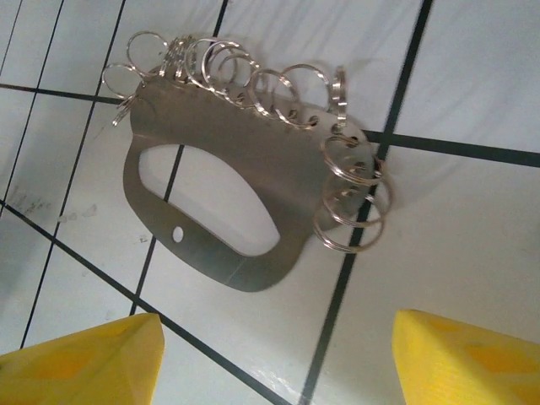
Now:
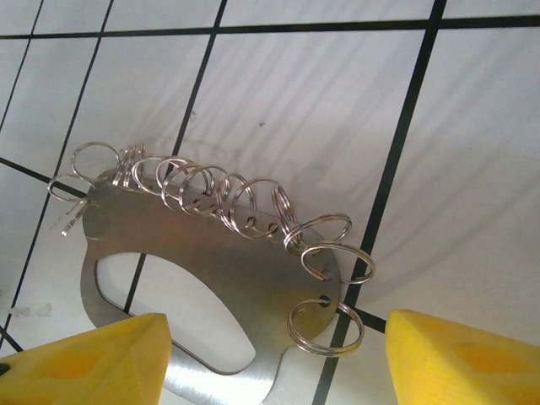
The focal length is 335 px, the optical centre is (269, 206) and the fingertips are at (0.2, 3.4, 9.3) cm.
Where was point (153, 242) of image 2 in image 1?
[194, 135]
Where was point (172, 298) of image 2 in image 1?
[208, 187]
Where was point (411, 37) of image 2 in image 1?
out of view
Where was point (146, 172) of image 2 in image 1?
[196, 66]
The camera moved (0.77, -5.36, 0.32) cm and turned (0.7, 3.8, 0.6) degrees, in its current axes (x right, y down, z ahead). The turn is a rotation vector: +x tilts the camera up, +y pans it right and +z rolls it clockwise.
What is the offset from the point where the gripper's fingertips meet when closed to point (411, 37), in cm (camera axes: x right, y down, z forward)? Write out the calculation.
In image 1: out of view, so can't triangulate
Depth ≈ 11.4 cm
Right of the camera = (x - centre x) × depth / focal length = (411 - 269) × 11.4 / 335 = 4.8 cm
Down from the camera = (y - centre y) × depth / focal length = (37 - 206) × 11.4 / 335 = -5.8 cm
Offset = (right, down, depth) - fingertips = (4.8, -5.8, 11.4) - (0.2, 3.4, 9.3) = (4.6, -9.2, 2.1) cm
If I closed now, would that point be between the fingertips? no
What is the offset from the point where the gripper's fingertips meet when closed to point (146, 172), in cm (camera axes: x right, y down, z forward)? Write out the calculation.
In image 1: (196, 66)
Lens distortion: small
With the camera's turn undone = (196, 66) rotated by (-0.7, -3.8, -0.6) degrees = (171, 69)
Shift in y = 69 - 172 = -103 px
Pixels from centre = 69 - 206 = -137 px
Depth = (focal length × move down - pixels from centre × move ahead) / shift = (335 × (-5.36) - (-137) × 0.32) / (-103) = (-1795.6 - (-43.84)) / (-103) = -1751.76 / (-103) = 17.0 cm
Right of the camera = (x - centre x) × depth / focal length = (146 - 269) × 17.0 / 335 = -6.2 cm
Down from the camera = (y - centre y) × depth / focal length = (172 - 206) × 17.0 / 335 = -1.7 cm
Offset = (right, down, depth) - fingertips = (-6.2, -1.7, 17.0) - (0.2, 3.4, 9.3) = (-6.4, -5.1, 7.7) cm
If I closed now, would that point be between the fingertips? no
